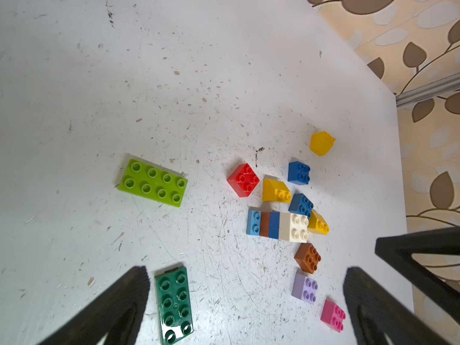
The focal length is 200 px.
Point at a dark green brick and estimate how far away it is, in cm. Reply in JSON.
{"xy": [173, 302], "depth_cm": 20.9}
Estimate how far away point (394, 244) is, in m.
0.19
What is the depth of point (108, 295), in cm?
7.4
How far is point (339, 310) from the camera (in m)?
0.34
